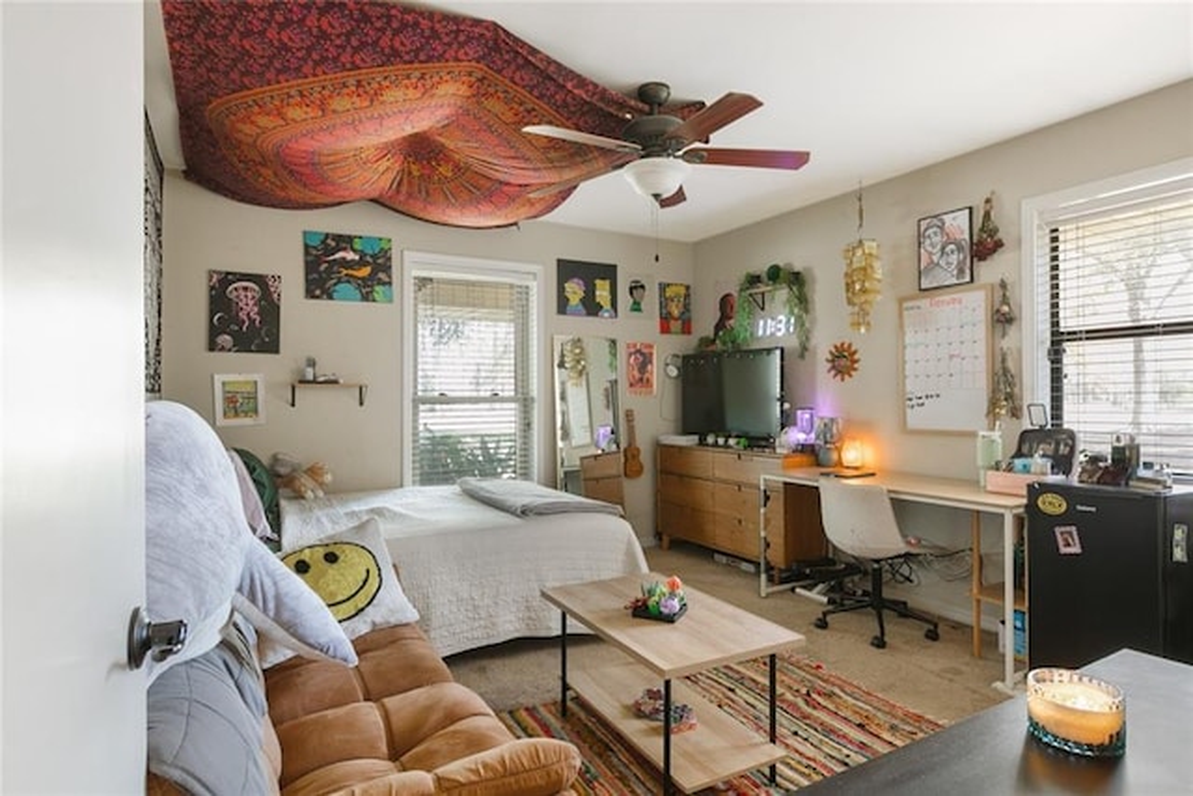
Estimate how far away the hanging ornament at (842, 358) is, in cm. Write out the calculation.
Endpoints: (842, 340), (842, 382)
Physical span ≈ 27.8 cm
Apparent span = 382 - 340 = 42 px
Focal length ≈ 630 px
Depth = focal length × physical span / apparent span = 630 × 27.8 / 42 = 417.0 cm
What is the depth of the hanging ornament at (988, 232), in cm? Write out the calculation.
Endpoints: (988, 194), (988, 259)
Physical span ≈ 34.7 cm
Apparent span = 259 - 194 = 65 px
Depth = focal length × physical span / apparent span = 630 × 34.7 / 65 = 336.3 cm
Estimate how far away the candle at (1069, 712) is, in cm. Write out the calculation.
Endpoints: (1026, 712), (1125, 712)
Physical span ≈ 11.7 cm
Apparent span = 1125 - 1026 = 99 px
Depth = focal length × physical span / apparent span = 630 × 11.7 / 99 = 74.5 cm
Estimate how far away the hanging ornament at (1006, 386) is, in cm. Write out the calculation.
Endpoints: (998, 348), (1008, 418)
Physical span ≈ 37.2 cm
Apparent span = √((1008 - 998)² + (418 - 348)²) = 71 px
Depth = focal length × physical span / apparent span = 630 × 37.2 / 71 = 330.1 cm
